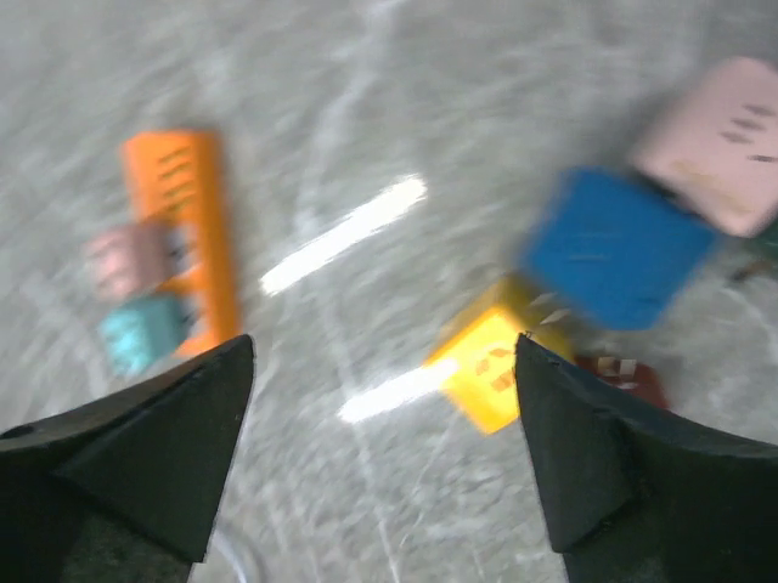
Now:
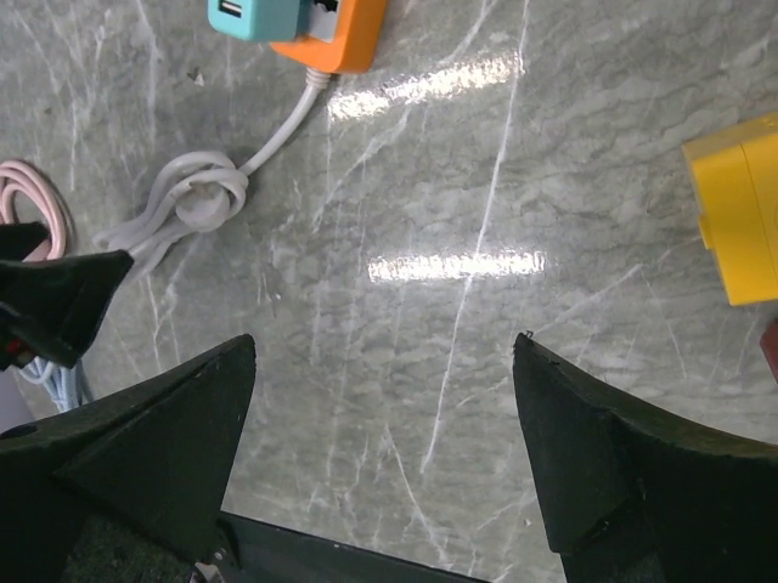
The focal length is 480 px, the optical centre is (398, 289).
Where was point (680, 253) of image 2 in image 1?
hidden
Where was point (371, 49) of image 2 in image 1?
[235, 325]
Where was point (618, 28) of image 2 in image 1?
[372, 275]
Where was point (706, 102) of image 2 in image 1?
[442, 300]
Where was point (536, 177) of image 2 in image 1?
[371, 371]
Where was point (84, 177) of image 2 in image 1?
hidden
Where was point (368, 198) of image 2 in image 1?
[273, 416]
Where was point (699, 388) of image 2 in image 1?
hidden
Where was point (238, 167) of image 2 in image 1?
hidden
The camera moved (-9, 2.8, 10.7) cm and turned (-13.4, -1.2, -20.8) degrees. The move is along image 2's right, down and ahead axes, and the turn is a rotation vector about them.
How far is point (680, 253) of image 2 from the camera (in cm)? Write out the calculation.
Match in image 1: hidden, so can't triangulate
Depth by eye ≈ 23.3 cm
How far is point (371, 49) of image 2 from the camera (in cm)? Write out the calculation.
Match in image 1: (235, 325)
Lens distortion: small
Corrected for the turn = (235, 325) rotated by (13.4, 1.2, 20.8) degrees = (260, 155)
Disparity in x = 260 - 371 = -111 px
Pixels from centre = 260 - 398 = -138 px
Depth = (focal length * move right - pixels from centre * move ahead) / disparity = (480 * (-9) - (-138) * 10.7) / (-111) = (-4320 - (-1476.6)) / (-111) = -2843.4 / (-111) = 25.6 cm
